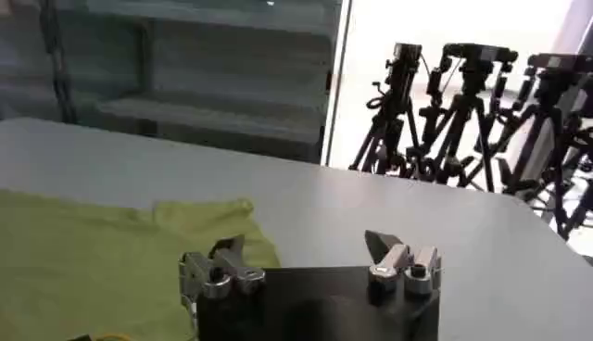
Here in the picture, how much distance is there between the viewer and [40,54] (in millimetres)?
1487

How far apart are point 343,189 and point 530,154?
3.142 ft

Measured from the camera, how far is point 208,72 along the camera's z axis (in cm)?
144.3

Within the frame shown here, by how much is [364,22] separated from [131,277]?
4.419 feet

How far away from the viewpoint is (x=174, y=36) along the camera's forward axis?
141.1cm

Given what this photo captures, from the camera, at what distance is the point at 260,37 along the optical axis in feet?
4.407

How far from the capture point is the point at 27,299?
0.289 metres

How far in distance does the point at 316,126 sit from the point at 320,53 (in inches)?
14.41

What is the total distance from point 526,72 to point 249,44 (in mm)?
1137

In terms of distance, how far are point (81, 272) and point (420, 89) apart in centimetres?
140.3

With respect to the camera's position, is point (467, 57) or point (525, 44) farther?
point (525, 44)

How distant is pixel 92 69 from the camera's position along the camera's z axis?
1.186 metres

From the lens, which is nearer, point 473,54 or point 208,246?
point 208,246

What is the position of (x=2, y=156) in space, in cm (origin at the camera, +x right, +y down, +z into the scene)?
(-55.1, -3.8, 56.4)

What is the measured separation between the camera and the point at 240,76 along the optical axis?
142.2 centimetres

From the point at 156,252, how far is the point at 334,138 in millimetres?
1195

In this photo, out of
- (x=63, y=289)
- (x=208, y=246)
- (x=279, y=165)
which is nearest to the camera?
(x=63, y=289)

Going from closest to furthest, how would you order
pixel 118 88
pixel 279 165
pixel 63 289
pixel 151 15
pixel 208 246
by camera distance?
pixel 63 289
pixel 208 246
pixel 279 165
pixel 151 15
pixel 118 88

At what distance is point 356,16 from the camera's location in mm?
1310

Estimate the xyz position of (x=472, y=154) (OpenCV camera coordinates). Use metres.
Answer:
(0.714, -0.093, 1.268)

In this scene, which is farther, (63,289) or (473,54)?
(473,54)

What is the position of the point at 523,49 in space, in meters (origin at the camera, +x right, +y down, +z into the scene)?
(1.021, -0.579, 1.385)

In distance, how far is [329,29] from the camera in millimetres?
967
